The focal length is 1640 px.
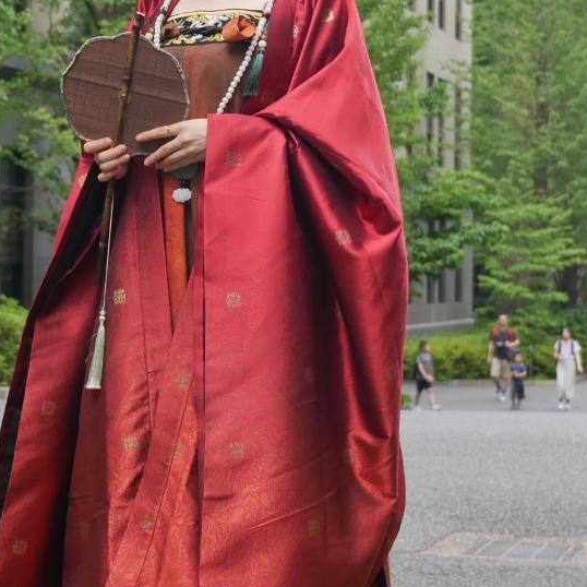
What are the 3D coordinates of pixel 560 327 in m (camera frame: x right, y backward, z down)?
(6.43, -39.80, 0.83)

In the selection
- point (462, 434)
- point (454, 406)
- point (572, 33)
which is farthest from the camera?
point (572, 33)

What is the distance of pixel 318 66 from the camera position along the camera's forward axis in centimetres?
368

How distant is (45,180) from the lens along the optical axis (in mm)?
24778

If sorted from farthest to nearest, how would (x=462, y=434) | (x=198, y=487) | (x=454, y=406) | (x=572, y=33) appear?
1. (x=572, y=33)
2. (x=454, y=406)
3. (x=462, y=434)
4. (x=198, y=487)

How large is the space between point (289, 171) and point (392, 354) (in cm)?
45

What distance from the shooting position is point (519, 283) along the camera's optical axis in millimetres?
39621

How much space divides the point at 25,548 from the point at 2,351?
13161mm

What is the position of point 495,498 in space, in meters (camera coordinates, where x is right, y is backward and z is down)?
(1.09, -8.93, 1.11)

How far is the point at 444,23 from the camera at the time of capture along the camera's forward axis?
46.4 metres

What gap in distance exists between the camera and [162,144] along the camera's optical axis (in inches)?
140

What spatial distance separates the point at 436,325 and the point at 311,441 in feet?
141

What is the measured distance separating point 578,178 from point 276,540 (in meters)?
38.6

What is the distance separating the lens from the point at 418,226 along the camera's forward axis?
100 ft

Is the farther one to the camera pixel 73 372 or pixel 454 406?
pixel 454 406

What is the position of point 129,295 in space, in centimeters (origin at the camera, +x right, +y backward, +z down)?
(-36, -361, 0)

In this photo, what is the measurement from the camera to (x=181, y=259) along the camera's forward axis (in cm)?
363

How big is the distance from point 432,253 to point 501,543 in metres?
22.2

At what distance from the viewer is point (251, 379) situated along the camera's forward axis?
3359 mm

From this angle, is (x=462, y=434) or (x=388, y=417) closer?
(x=388, y=417)

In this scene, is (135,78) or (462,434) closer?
(135,78)

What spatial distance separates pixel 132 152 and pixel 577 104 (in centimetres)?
3788

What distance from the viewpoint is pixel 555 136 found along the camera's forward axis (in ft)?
134
